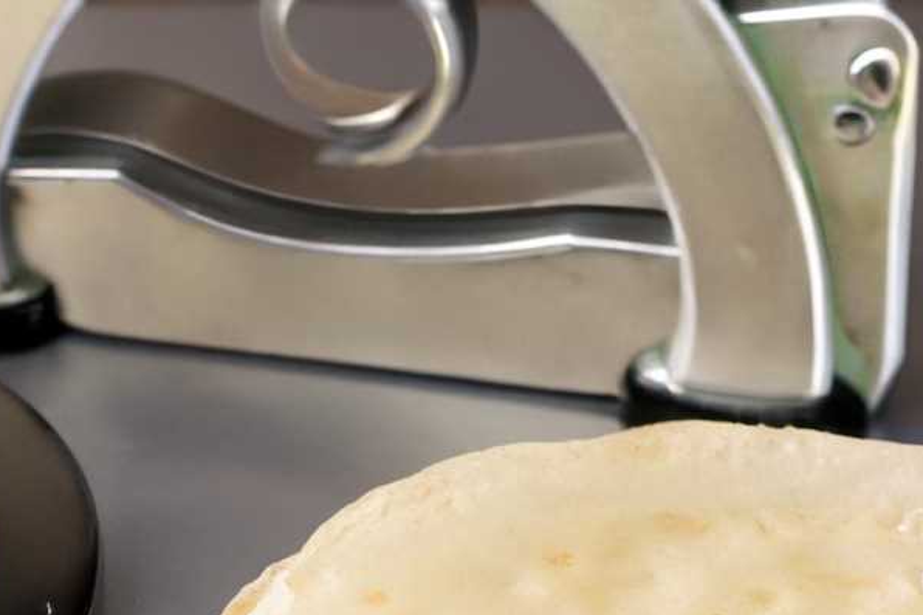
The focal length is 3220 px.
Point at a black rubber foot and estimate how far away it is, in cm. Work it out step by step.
Position in the image: (807, 417)
Edge pixels: (621, 405), (866, 417)
Apparent size = √((866 − 621)² + (417 − 405)²) = 245 px
True size ≈ 5.0 cm
Distance = focal length × true size / apparent size = 3220 × 5.0 / 245 = 65.7 cm
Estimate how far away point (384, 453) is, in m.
0.666
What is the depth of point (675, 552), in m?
0.569
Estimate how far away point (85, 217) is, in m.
0.686
